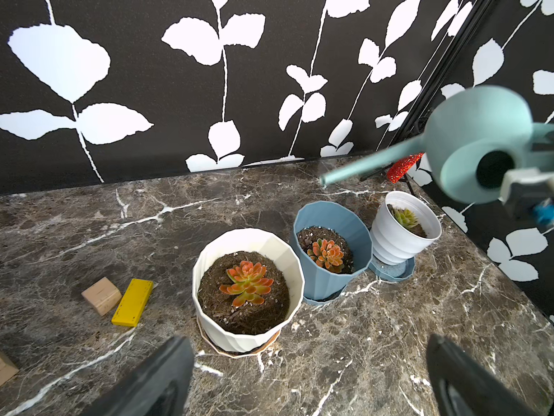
tool tip to the blue pot seen at (323, 213) along axis: 13.0 in.
side shift to align with the small white pot seen at (240, 240): 3.9 in left.
measured fingertip distance to the watering can seen at (479, 137): 12.4 in.
fingertips to the small white pot seen at (240, 240) along approach axis: 9.0 in.
the blue pot seen at (323, 213) horizontal side vs hand: Right.
